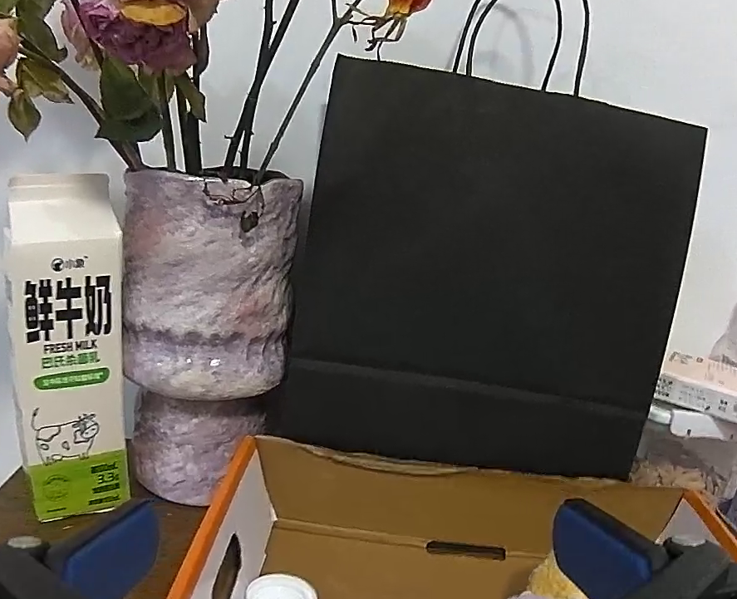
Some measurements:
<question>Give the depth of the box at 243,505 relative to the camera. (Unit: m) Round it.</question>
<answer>0.36 m.</answer>
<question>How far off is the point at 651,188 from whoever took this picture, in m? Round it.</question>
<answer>0.37 m.</answer>
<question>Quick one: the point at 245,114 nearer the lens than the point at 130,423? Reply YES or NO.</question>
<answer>YES.</answer>
